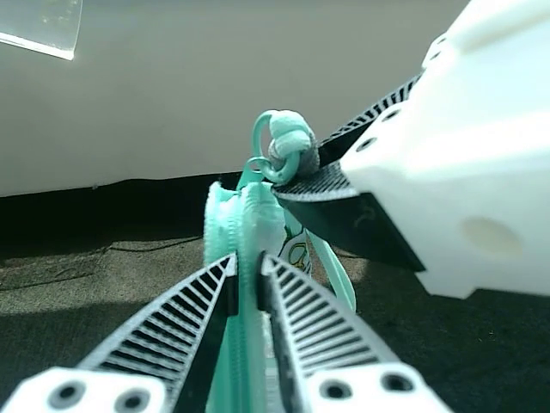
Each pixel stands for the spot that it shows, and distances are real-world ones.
how far the spot at pixel (244, 88) from the spot at pixel (169, 327)
32.7 centimeters.
What's the distance from my viewpoint to the spot at pixel (498, 388)?
29.4 centimeters.
Which one is closer up, the spot at pixel (266, 22) or the spot at pixel (169, 327)?
The spot at pixel (169, 327).
